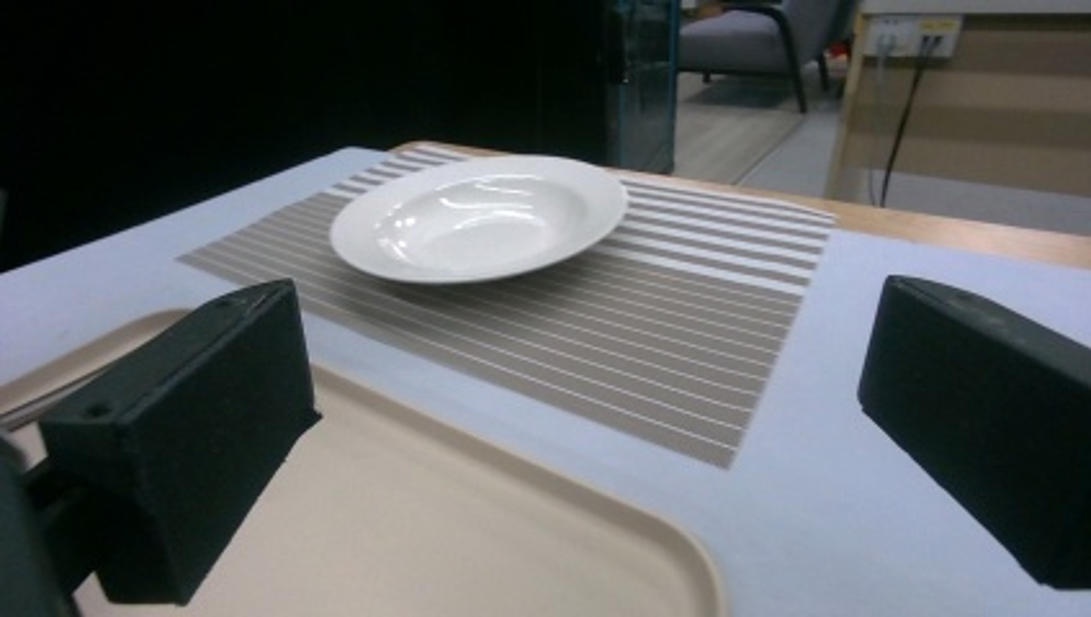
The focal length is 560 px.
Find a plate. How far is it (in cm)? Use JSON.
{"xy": [477, 217], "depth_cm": 45.8}
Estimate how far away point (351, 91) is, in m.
1.022
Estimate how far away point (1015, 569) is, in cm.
19.3
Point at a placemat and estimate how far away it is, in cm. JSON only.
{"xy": [696, 348], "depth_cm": 30.8}
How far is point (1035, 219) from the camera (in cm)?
181.8
